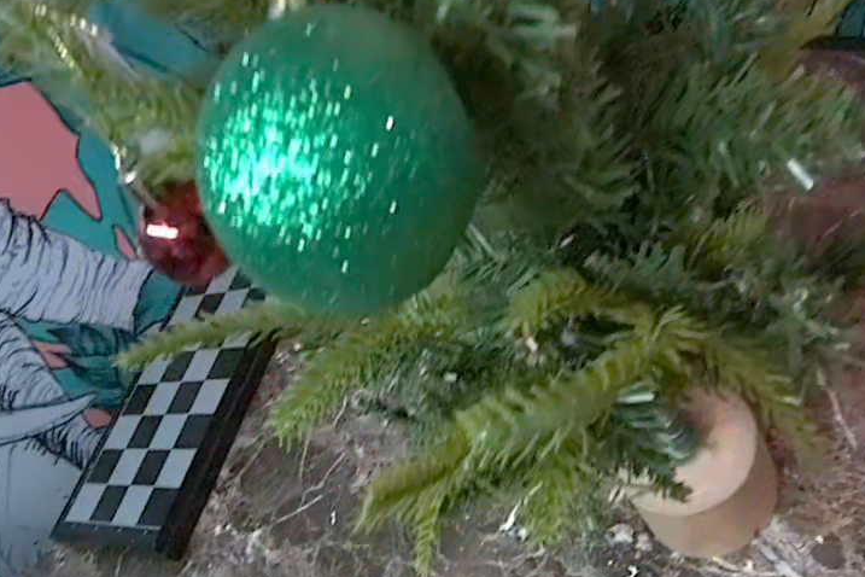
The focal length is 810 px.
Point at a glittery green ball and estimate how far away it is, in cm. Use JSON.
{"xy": [338, 149], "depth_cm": 14.6}
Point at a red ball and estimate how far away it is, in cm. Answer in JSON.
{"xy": [176, 239], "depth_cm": 21.9}
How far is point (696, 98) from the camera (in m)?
0.234
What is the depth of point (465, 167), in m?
0.159
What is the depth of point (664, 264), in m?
0.236
